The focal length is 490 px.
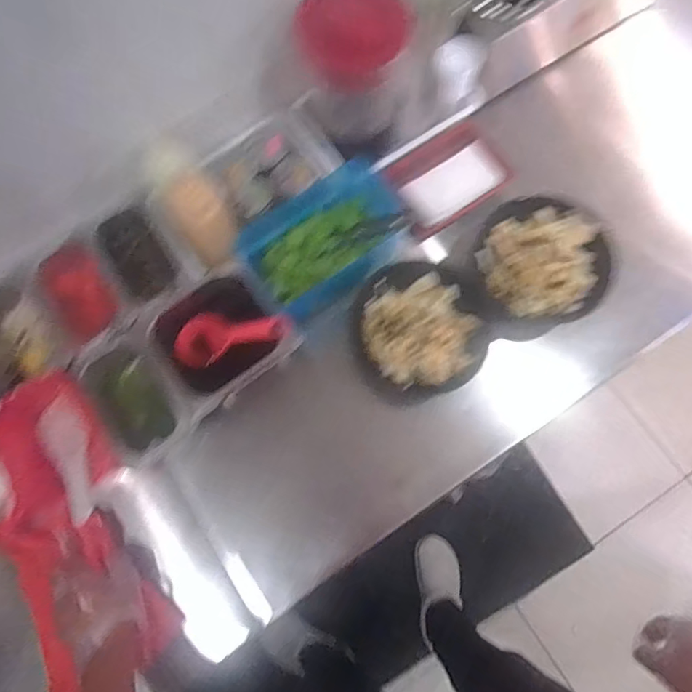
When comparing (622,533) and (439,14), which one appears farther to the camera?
(622,533)

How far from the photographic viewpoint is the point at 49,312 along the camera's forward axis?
72.3 centimetres

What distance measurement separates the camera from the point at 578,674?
3.980ft

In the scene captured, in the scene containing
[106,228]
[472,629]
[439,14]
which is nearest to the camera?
[439,14]

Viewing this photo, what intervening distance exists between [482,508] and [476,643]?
32.6 centimetres

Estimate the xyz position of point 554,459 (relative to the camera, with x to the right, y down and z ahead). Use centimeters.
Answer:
(63.6, 34.5, 149.2)

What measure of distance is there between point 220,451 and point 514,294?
457 millimetres

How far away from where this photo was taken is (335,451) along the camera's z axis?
0.690 meters

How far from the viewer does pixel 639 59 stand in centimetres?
134.9

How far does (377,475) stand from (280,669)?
33.34 inches

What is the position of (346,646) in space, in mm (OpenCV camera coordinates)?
(1, 782, 1271)

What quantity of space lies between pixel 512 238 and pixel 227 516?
0.547m

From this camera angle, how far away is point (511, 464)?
1.376m

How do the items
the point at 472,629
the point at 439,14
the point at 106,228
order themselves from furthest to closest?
the point at 472,629, the point at 106,228, the point at 439,14

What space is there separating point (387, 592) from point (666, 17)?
1.680 metres

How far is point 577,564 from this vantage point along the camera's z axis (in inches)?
52.12

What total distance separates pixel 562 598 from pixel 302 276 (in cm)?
116.8

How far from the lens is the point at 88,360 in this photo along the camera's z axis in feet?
2.175

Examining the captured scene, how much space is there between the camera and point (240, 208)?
2.221 ft

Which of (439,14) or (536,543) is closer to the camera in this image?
(439,14)

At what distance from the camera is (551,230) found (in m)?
0.658

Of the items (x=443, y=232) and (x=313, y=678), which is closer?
(x=443, y=232)

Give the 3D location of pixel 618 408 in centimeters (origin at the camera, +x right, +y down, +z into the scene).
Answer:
(80.1, 18.2, 143.4)
